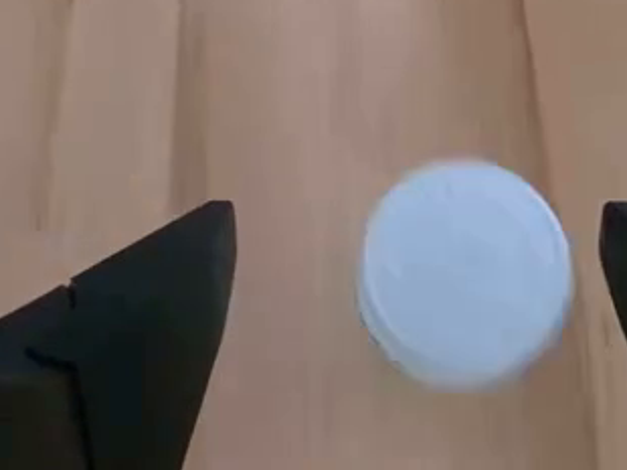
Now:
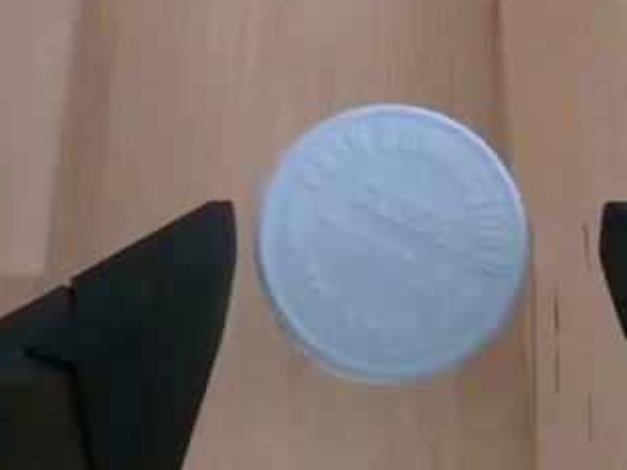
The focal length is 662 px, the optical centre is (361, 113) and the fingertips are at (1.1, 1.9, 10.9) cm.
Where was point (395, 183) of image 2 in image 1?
[460, 226]
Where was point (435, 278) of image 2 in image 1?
[496, 297]
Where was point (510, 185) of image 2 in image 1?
[551, 220]
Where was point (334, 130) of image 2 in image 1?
[406, 188]
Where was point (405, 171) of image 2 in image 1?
[465, 216]
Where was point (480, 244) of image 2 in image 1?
[530, 268]
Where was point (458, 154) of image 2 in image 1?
[507, 198]
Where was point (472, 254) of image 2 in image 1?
[524, 277]
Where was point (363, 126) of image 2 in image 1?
[427, 182]
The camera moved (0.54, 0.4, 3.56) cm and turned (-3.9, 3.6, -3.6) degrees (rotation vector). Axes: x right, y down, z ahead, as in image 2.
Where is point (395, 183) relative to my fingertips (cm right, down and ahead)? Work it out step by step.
Same point in image 1: (460, 226)
Lens distortion: small
Without the rotation = (460, 226) rotated by (3.9, -3.6, 3.6) degrees = (411, 184)
Disparity in x = 411 - 395 = 16 px
Pixels from centre = 411 - 361 = 50 px
Depth = (focal length × move right - pixels from centre × move ahead) / disparity = (662 × 0.54 - 50 × 3.56) / 16 = (357.48 - 178) / 16 = 179.48 / 16 = 11.2 cm
Right of the camera = (x - centre x) × depth / focal length = (395 - 361) × 11.2 / 662 = 0.6 cm
Down from the camera = (y - centre y) × depth / focal length = (183 - 113) × 11.2 / 662 = 1.2 cm
Offset = (right, down, depth) - fingertips = (0.6, 1.2, 11.2) - (1.1, 1.9, 10.9) = (-0.5, -0.7, 0.3) cm
Between the fingers? yes
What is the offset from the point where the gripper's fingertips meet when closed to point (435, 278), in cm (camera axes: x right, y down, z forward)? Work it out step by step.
Same point in image 1: (496, 297)
Lens distortion: small
Without the rotation = (496, 297) rotated by (3.9, -3.6, 3.6) degrees = (441, 254)
Disparity in y = 254 - 278 = -24 px
Pixels from centre = 254 - 113 = 141 px
Depth = (focal length × move down - pixels from centre × move ahead) / disparity = (662 × 0.4 - 141 × 3.56) / (-24) = (264.8 - 501.96) / (-24) = -237.16 / (-24) = 9.9 cm
Right of the camera = (x - centre x) × depth / focal length = (435 - 361) × 9.9 / 662 = 1.1 cm
Down from the camera = (y - centre y) × depth / focal length = (278 - 113) × 9.9 / 662 = 2.5 cm
Offset = (right, down, depth) - fingertips = (1.1, 2.5, 9.9) - (1.1, 1.9, 10.9) = (0.0, 0.6, -1.0) cm
Between the fingers? yes
